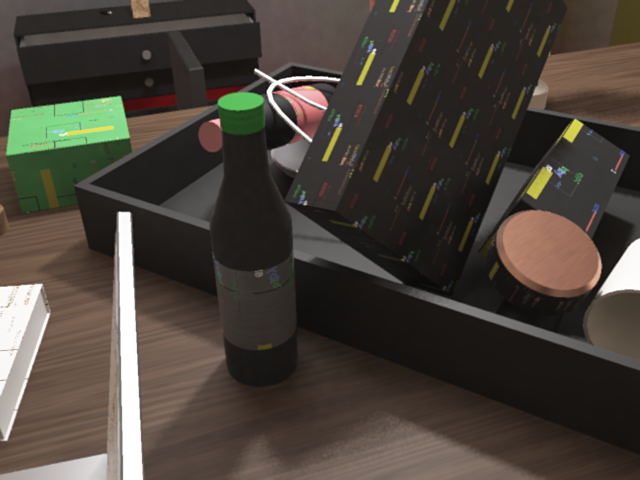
Q: How far into the scene is the bottle at (253,252), counting from the camera?
A) 0.49 m B) 1.83 m C) 0.95 m D) 0.25 m
A: A)
Q: How far off is the bottle at (253,252) from the can at (542,262)?
A) 0.16 m B) 0.22 m
A: B)
Q: depth from camera for point (309,236)
A) 2.02 m B) 0.74 m C) 1.22 m
A: B)
Q: If you measured straight from point (518,100) to the box at (63,149) with a ruler, what would you get?
A) 0.74 m B) 0.48 m C) 0.31 m
A: B)
Q: Point (81,83) and the box at (63,149): which is further from the camera?
A) the box at (63,149) B) point (81,83)
A: B)
Q: Say the depth of the can at (542,262).
A) 0.05 m B) 0.54 m C) 0.25 m D) 0.11 m
A: B)
Q: Which is nearer to the camera, would you say: point (518,100) or point (547,67)?
A) point (547,67) B) point (518,100)
A: B)
